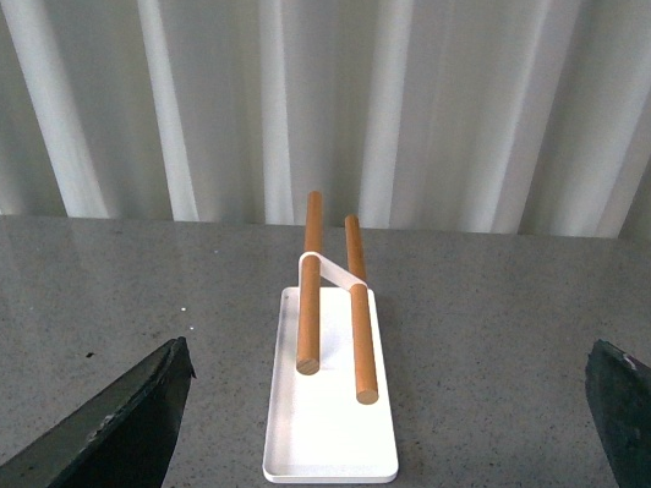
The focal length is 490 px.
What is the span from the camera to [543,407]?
44.4 cm

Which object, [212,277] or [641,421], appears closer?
[641,421]

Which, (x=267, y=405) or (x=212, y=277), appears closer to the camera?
(x=267, y=405)

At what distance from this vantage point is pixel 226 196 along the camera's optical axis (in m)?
0.739

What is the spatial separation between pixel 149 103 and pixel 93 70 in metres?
0.077

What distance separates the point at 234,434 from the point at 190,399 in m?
0.060

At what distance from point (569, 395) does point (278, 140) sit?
462mm

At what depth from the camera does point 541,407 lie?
0.444 m

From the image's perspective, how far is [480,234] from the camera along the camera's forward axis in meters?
0.743

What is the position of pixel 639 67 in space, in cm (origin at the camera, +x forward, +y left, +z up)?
(59.5, -38.9, 21.8)

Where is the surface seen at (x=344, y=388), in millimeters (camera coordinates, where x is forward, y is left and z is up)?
(456, -18, -136)

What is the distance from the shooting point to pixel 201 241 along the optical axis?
691mm

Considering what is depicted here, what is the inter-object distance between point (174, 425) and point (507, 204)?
690 mm

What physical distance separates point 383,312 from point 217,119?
1.134 ft

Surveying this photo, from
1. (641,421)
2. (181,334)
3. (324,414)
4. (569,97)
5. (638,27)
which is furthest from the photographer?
(569,97)

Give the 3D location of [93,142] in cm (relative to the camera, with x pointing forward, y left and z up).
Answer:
(67.8, 31.8, 13.9)

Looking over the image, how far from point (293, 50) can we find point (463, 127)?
25.5 cm

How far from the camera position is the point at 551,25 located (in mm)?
572

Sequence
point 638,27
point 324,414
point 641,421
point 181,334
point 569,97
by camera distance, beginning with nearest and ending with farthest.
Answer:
point 641,421 → point 324,414 → point 181,334 → point 638,27 → point 569,97

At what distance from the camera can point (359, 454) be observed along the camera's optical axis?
15.47 inches

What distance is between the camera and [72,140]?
0.663 meters

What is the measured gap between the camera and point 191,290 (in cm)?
59.0

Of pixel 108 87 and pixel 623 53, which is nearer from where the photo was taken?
pixel 623 53
